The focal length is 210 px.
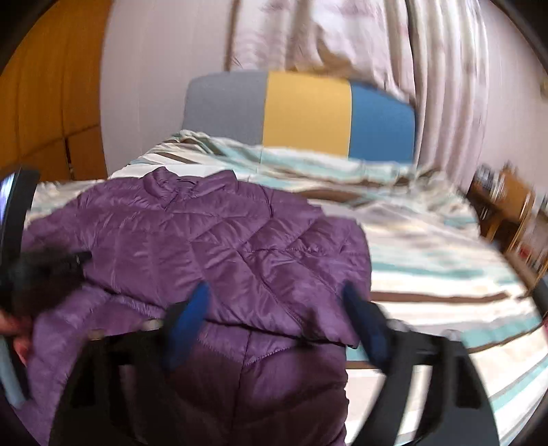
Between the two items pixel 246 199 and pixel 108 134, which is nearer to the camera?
pixel 246 199

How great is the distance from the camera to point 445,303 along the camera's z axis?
0.655 ft

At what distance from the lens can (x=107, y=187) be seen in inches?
10.89

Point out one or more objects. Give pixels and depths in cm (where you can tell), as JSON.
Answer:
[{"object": "jacket", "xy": [205, 233], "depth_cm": 22.6}, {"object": "wooden shelf", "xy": [513, 223]}]

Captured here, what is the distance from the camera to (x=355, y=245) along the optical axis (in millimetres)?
227

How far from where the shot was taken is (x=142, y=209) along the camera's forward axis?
0.851 feet

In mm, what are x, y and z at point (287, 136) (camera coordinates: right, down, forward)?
(53, -384, 818)

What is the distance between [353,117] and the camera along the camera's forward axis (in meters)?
0.794

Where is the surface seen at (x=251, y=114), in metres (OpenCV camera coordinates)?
(-0.096, -0.479, 0.789)

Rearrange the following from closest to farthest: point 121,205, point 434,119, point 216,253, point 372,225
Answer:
1. point 216,253
2. point 121,205
3. point 372,225
4. point 434,119

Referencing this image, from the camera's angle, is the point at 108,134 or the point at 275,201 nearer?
the point at 275,201

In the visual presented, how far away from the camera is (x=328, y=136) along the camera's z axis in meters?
0.820

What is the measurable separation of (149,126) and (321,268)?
1424 mm

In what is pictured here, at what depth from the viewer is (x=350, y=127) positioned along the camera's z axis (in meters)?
0.807

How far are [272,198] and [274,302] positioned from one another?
16.5 centimetres

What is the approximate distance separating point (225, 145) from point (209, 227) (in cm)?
65.8

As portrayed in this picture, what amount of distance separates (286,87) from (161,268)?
2.897 feet

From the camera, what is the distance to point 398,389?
0.043 metres
